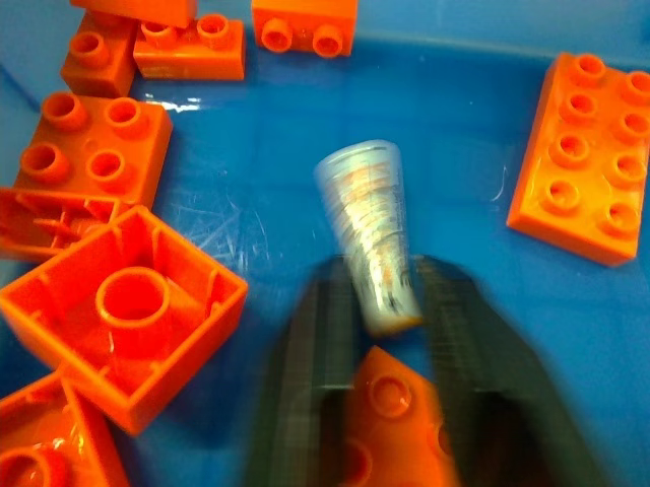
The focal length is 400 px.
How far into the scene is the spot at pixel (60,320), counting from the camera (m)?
0.083 metres
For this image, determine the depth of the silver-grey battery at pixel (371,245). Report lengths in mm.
97 millimetres
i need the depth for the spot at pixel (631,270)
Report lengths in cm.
11.4 centimetres
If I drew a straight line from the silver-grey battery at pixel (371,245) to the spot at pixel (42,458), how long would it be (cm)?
7.9 centimetres
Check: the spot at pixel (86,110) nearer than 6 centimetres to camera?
no
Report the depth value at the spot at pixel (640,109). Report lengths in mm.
118 millimetres
